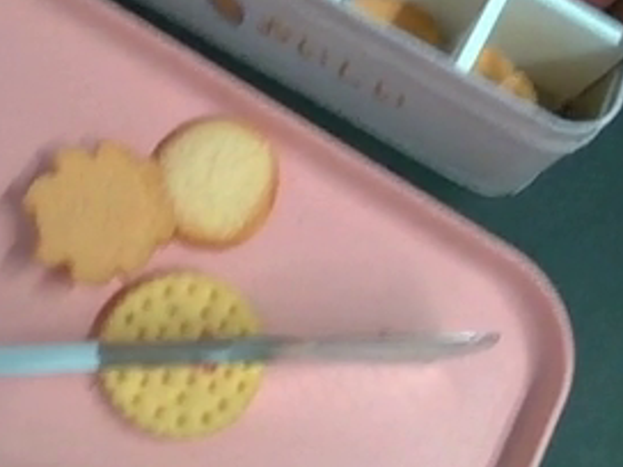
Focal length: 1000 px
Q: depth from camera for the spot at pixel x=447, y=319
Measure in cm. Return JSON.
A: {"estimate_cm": 32.0}
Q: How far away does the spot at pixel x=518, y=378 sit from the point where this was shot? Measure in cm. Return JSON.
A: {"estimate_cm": 32.0}
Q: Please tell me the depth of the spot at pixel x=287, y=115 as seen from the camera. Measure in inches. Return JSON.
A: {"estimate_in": 12.3}
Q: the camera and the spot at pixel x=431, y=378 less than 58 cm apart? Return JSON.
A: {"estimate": true}
